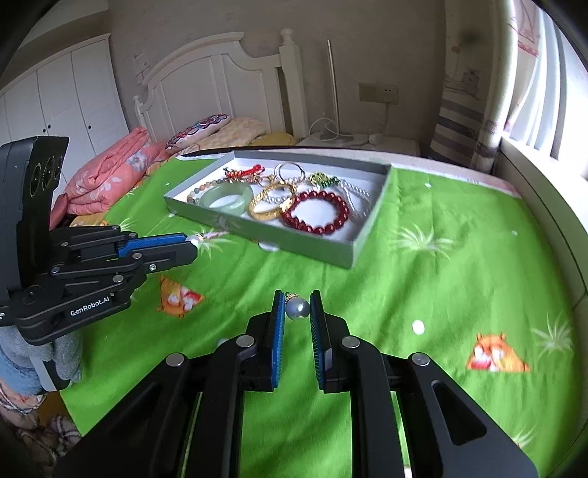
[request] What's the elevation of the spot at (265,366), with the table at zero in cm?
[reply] 7.4
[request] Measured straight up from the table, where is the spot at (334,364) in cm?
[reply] 7.1
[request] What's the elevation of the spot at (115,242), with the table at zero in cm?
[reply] 7.9
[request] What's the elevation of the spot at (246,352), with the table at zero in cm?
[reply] 7.6
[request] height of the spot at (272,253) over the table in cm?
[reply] 0.0
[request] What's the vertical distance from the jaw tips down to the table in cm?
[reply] 3.9
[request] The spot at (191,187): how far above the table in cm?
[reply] 1.7
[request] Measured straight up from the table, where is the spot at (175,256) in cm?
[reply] 5.7
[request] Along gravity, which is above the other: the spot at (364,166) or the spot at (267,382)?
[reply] spot at (267,382)
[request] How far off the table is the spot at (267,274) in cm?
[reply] 0.0
